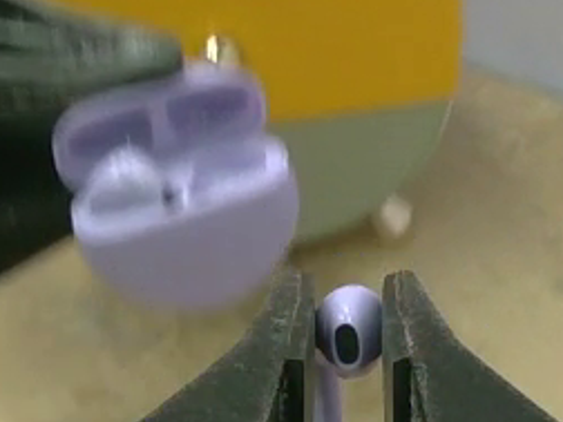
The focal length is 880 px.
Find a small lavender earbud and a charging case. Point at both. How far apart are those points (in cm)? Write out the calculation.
Small lavender earbud: pixel (349, 313), depth ≈ 14.5 cm
Charging case: pixel (186, 224), depth ≈ 18.5 cm
Gap across the image ≈ 3.7 cm
Depth gap = 18.5 − 14.5 = 4.0 cm
Total distance = √(gap across the image² + depth gap²) = √(3.7² + 4.0²) = 5.4 cm
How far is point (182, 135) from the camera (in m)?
0.195
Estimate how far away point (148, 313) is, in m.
0.464
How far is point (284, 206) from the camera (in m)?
0.194
